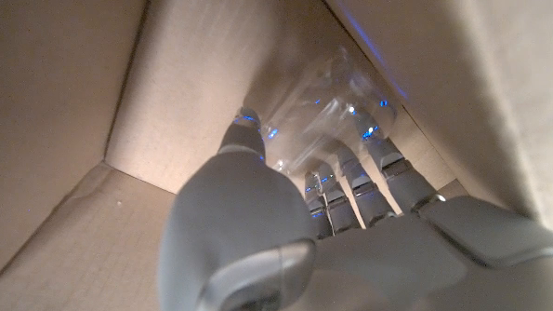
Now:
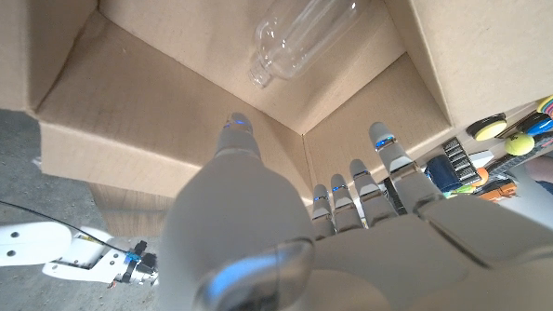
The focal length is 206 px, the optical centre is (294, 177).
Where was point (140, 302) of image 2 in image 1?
out of view
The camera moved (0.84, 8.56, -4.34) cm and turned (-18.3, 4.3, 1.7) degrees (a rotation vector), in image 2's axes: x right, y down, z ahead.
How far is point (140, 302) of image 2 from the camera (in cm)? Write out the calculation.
Match in image 1: out of view, so can't triangulate
Depth by eye: about 63.7 cm
